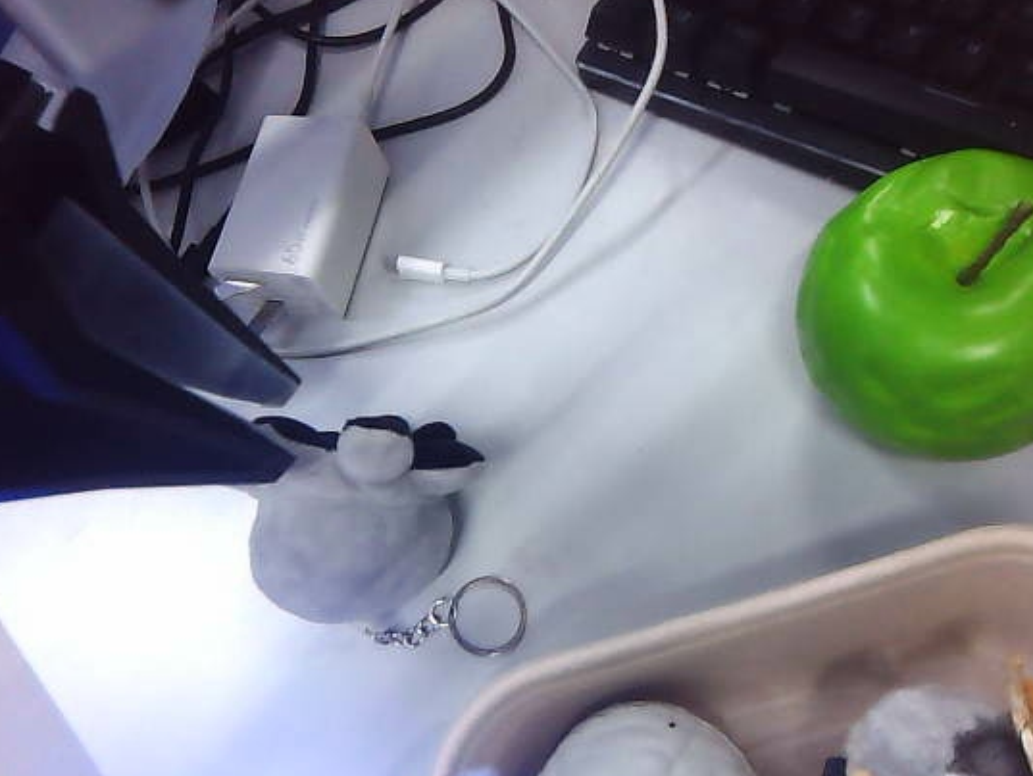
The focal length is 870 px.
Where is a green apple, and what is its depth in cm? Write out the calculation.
Pixel: (960, 310)
Endpoints: (961, 153), (961, 457)
Apparent size = 457 − 153 = 304 px
Actual size ≈ 7.8 cm
Depth = focal length × actual size / apparent size = 870 × 7.8 / 304 = 22.3 cm
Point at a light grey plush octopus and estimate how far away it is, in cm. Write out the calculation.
Pixel: (352, 530)
Endpoints: (257, 515), (453, 523)
Apparent size = √((453 − 257)² + (523 − 515)²) = 196 px
Actual size ≈ 5.7 cm
Depth = focal length × actual size / apparent size = 870 × 5.7 / 196 = 25.3 cm
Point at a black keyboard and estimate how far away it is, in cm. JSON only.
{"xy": [845, 87], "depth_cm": 27.7}
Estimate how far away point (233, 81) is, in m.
0.392
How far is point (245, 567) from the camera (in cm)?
30.7
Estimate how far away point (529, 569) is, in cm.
28.3
